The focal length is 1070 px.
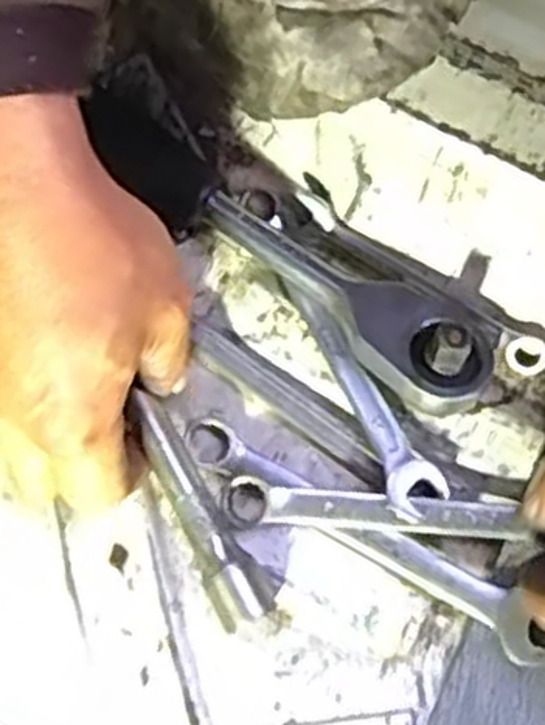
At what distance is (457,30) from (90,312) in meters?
0.20

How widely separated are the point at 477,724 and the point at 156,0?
12.96 inches

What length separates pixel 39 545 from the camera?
1.479 ft

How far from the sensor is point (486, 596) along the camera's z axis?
1.394 ft

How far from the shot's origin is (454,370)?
42.6cm

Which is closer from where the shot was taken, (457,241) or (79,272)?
(79,272)

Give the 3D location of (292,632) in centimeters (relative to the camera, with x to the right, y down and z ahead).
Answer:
(0.9, 10.5, 43.8)

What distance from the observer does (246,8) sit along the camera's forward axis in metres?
0.45

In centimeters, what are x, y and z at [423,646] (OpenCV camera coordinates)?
(6.1, 11.2, 43.7)

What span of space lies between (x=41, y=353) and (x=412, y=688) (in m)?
0.20

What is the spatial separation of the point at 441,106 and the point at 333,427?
14.2 cm

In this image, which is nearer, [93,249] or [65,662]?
[93,249]

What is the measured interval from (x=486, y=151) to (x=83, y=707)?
0.27 metres

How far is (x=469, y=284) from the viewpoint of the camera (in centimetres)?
44.5

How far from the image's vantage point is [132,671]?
43.4 centimetres

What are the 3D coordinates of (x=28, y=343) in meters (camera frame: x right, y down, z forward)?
(-0.081, -0.007, 0.370)

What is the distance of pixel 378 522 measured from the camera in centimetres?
43.6

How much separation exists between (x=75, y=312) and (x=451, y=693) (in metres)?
0.21

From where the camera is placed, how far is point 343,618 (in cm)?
43.8

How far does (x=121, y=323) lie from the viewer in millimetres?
379
